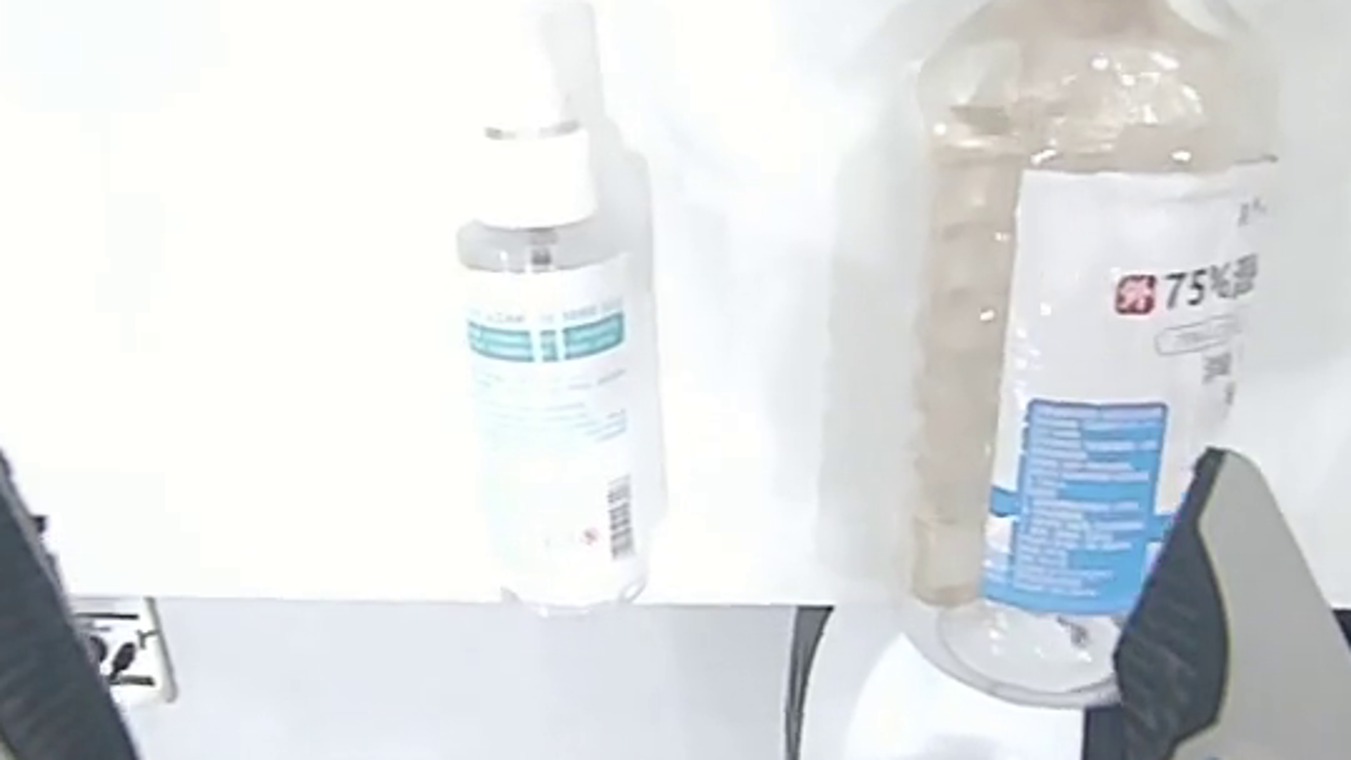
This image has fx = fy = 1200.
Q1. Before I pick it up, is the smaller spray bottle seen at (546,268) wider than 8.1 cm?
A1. nope

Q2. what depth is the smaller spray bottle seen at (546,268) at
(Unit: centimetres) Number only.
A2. 25.9

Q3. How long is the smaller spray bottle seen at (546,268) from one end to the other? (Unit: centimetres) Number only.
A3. 13.8

